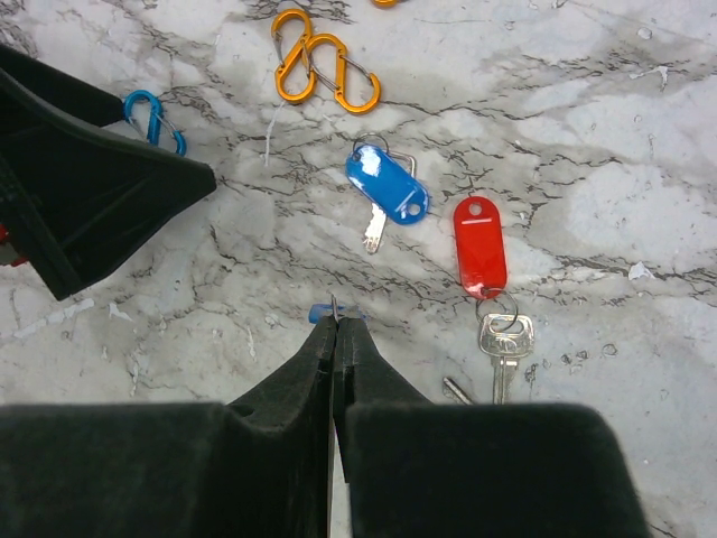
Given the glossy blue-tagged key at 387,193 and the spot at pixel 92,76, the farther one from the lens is the spot at pixel 92,76.
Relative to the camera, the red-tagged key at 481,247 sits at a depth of 207 mm.
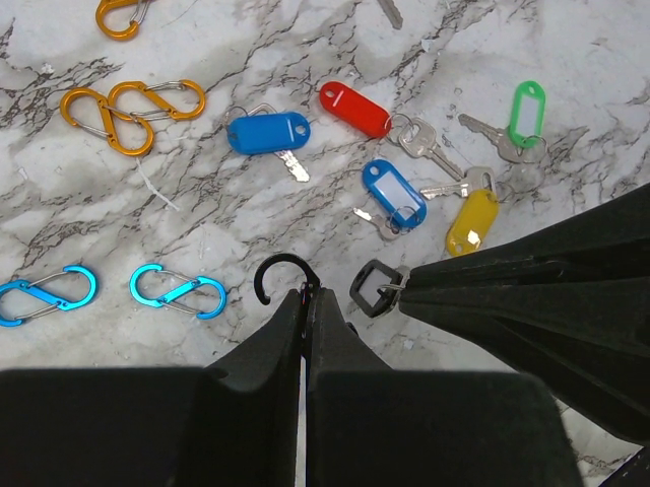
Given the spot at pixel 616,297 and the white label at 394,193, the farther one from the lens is the white label at 394,193.
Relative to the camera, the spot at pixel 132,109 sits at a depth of 221 mm.
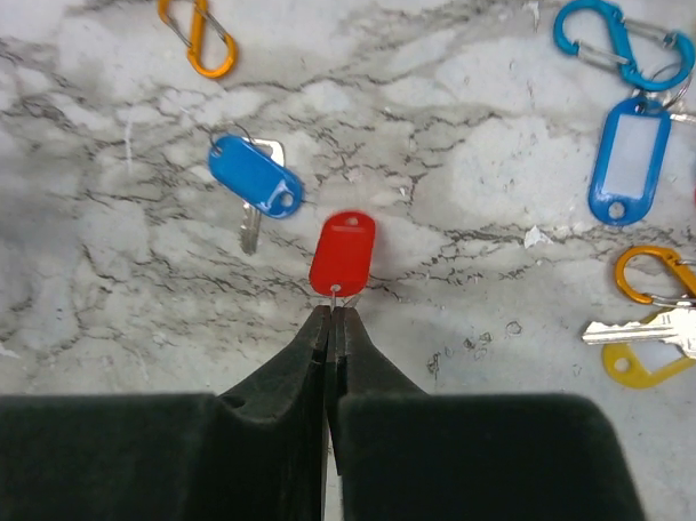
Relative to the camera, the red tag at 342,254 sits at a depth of 170 mm.
